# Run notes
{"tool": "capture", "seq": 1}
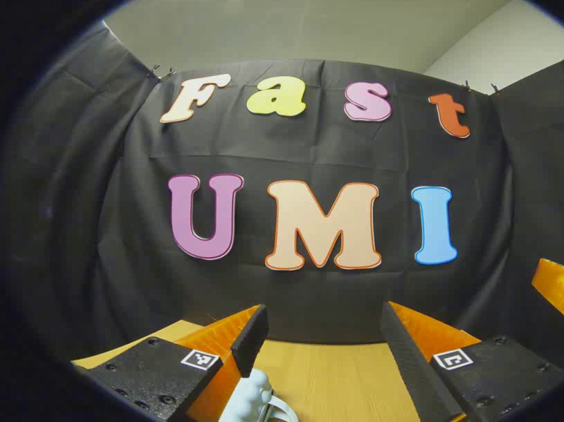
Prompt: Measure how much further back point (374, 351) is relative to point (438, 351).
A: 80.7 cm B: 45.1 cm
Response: B: 45.1 cm

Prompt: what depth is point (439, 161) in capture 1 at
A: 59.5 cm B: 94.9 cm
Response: A: 59.5 cm

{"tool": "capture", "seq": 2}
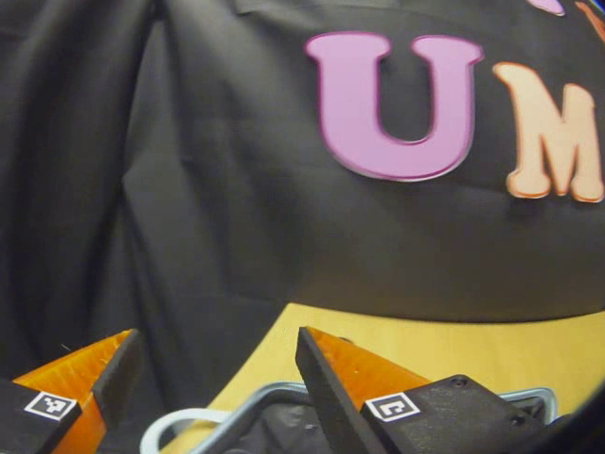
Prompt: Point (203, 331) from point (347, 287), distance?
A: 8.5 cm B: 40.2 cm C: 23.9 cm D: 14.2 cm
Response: B: 40.2 cm

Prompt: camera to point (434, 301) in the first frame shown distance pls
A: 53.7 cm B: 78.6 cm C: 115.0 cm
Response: A: 53.7 cm

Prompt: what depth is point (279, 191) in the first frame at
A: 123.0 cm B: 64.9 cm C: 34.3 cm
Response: B: 64.9 cm

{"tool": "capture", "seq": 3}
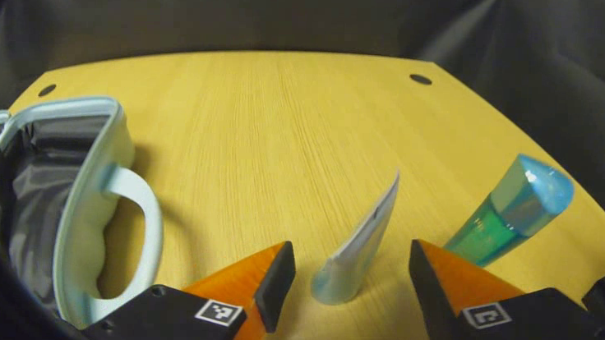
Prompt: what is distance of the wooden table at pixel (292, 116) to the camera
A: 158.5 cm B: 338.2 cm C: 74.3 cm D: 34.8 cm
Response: D: 34.8 cm

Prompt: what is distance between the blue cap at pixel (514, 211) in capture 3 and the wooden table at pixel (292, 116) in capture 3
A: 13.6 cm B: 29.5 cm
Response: B: 29.5 cm

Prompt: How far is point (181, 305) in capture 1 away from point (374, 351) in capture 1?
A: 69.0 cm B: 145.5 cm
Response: A: 69.0 cm

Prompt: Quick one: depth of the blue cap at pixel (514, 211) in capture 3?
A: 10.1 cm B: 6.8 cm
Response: A: 10.1 cm

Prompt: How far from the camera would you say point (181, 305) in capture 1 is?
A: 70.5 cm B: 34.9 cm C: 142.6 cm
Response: A: 70.5 cm

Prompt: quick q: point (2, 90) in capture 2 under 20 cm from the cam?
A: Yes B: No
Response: B: No

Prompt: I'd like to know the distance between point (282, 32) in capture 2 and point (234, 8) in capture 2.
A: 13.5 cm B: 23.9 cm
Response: A: 13.5 cm

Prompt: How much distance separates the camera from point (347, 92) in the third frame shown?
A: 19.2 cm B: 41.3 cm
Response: B: 41.3 cm

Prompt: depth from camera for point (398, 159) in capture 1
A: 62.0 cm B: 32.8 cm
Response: A: 62.0 cm

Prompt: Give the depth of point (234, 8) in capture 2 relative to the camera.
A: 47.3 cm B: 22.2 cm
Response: A: 47.3 cm

